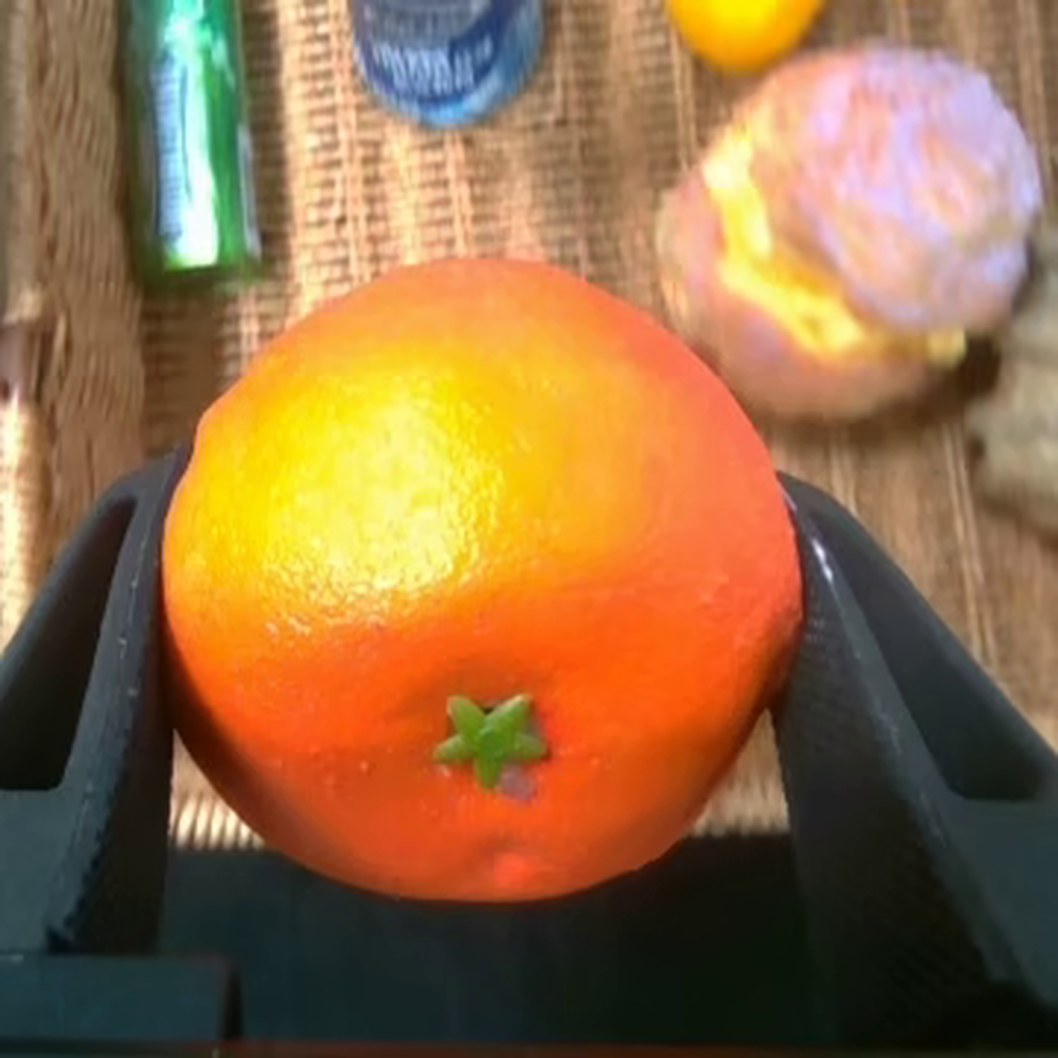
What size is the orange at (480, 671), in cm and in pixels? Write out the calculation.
True span ≈ 7.1 cm
Edge pixels: (480, 263), (480, 900)
Span in the image = 900 − 263 = 637 px
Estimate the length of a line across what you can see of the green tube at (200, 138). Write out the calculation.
True span ≈ 2.8 cm
Edge pixels: (133, 144), (247, 135)
Span in the image = √((247 − 133)² + (144 − 135)²) = 114 px
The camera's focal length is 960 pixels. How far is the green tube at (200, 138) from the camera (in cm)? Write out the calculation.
Distance = focal length × true span ÷ span in the image = 960 × 2.8 ÷ 114 = 23.6 cm
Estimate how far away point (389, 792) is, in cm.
9.8
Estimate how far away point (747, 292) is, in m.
0.200
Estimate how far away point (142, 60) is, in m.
0.239
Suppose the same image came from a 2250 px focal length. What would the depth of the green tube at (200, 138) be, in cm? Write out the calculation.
Distance = focal length × true span ÷ span in the image = 2250 × 2.8 ÷ 114 = 55.3 cm
